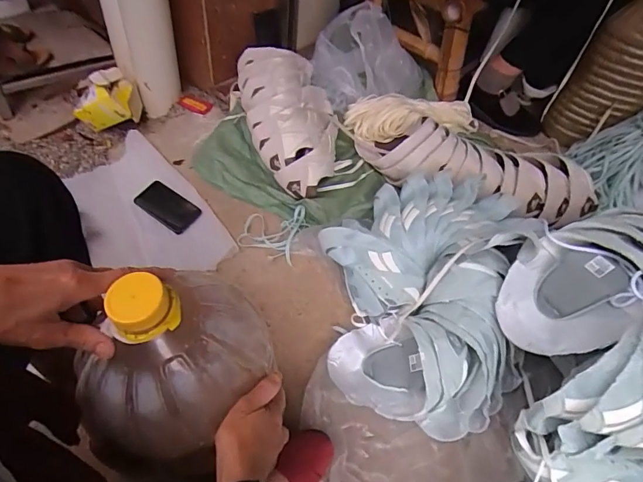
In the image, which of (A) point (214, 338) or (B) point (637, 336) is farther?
(B) point (637, 336)

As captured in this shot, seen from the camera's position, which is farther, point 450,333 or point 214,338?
point 450,333

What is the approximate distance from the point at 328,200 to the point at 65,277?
59.4 centimetres

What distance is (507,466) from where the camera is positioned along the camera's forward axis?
63.3 cm

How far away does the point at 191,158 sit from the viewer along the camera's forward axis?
3.294 ft

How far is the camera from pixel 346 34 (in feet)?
3.415

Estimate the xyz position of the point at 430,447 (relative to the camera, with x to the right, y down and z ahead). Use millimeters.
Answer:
(169, 320, 656)

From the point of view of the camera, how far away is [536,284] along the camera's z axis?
61.3 cm

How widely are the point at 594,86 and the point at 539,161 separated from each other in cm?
31.0

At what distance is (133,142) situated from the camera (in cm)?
101.4

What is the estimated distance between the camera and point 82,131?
1.059 meters

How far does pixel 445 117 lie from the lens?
3.333 feet

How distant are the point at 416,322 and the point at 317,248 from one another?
0.770ft

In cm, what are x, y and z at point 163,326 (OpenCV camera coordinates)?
(-13.7, 7.4, 36.6)

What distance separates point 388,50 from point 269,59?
30.2 cm

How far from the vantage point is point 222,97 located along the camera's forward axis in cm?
104.6

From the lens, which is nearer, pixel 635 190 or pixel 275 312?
pixel 275 312

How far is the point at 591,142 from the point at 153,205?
1.012 metres

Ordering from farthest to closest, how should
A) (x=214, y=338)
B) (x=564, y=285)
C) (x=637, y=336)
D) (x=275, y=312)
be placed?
1. (x=275, y=312)
2. (x=564, y=285)
3. (x=637, y=336)
4. (x=214, y=338)

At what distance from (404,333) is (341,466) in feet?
0.737

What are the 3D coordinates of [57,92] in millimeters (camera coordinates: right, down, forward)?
(-689, -389, 1104)

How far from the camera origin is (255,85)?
0.926 metres

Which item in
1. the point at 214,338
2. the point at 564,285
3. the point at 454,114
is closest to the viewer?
the point at 214,338
